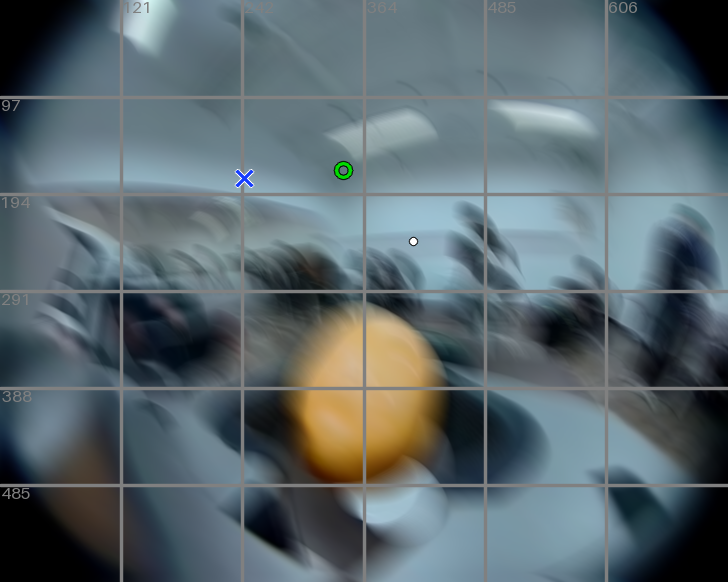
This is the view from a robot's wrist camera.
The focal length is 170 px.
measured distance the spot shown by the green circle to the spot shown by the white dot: 2.38 m
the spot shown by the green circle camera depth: 3.66 m
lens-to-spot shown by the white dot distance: 3.70 m
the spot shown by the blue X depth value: 2.19 m
